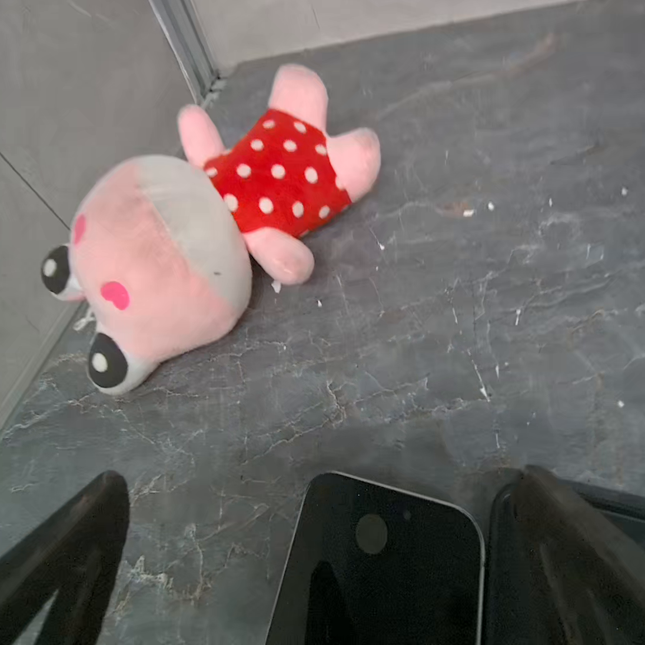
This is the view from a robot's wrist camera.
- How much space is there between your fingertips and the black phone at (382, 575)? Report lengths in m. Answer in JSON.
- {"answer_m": 0.080}
